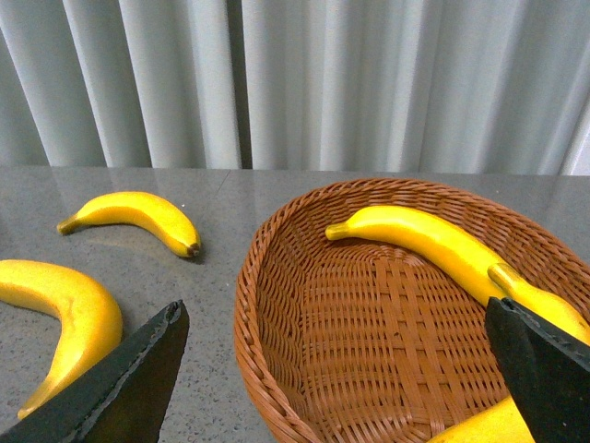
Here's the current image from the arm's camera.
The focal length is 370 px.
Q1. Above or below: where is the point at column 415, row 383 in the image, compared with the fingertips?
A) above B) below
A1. B) below

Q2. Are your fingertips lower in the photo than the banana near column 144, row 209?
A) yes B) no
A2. A) yes

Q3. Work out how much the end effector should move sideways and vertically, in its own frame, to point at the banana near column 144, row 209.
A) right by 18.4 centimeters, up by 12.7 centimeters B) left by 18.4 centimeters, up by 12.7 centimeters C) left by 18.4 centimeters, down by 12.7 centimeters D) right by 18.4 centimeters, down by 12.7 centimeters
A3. C) left by 18.4 centimeters, down by 12.7 centimeters

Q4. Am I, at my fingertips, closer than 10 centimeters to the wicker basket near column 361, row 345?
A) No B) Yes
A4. A) No

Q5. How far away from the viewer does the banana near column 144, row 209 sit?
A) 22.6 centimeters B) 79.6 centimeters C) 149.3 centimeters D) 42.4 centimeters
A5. D) 42.4 centimeters

